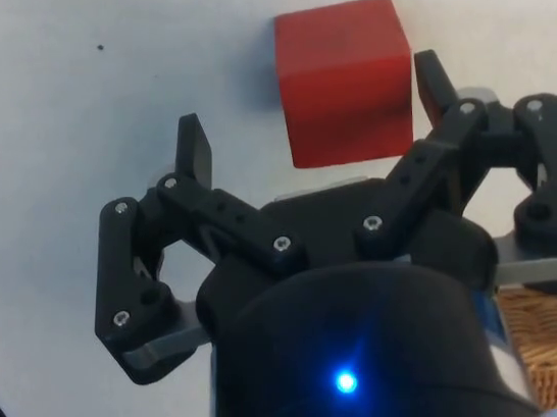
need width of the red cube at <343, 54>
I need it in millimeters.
47 millimeters
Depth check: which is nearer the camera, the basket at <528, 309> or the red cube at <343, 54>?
the red cube
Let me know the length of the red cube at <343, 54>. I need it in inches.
2.6 inches
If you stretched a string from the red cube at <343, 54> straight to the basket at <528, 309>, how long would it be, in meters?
0.214 meters
